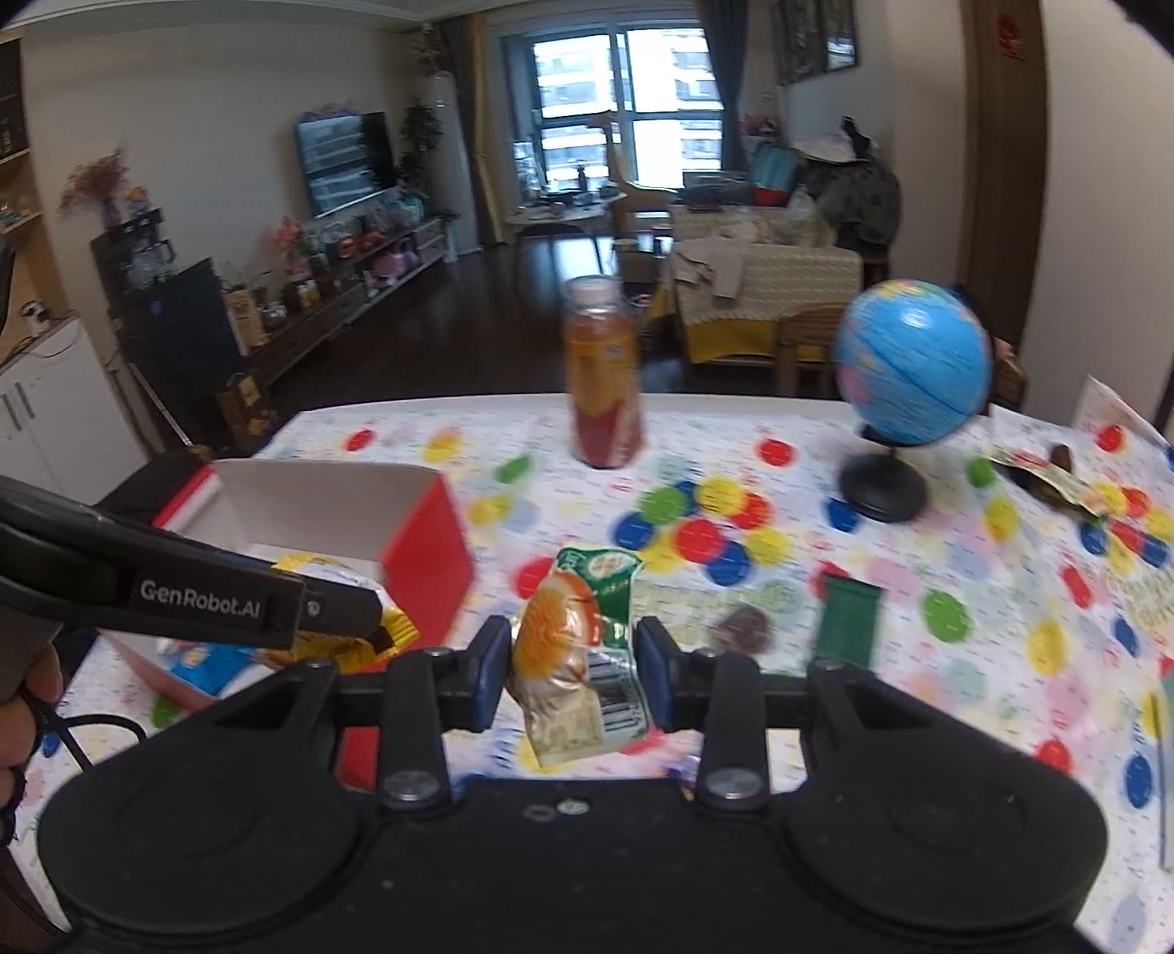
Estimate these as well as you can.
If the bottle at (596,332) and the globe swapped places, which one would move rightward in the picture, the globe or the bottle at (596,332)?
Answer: the bottle
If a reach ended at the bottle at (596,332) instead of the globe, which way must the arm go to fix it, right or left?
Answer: right
